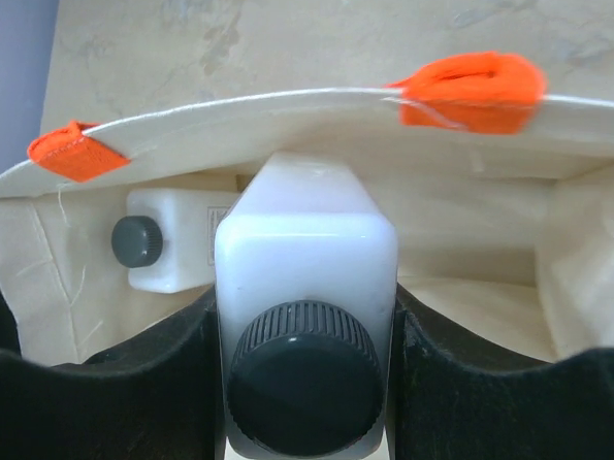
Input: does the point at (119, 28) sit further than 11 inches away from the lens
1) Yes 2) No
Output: 1)
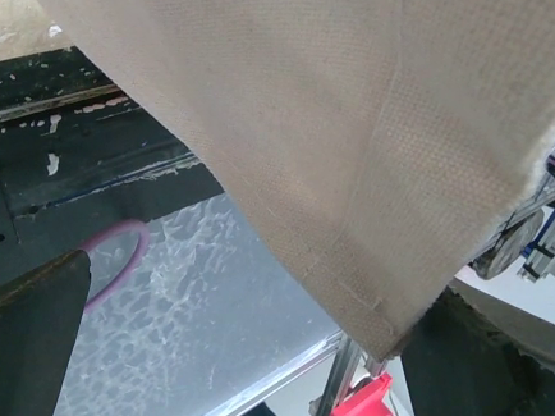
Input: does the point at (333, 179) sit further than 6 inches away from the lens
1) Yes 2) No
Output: 2)
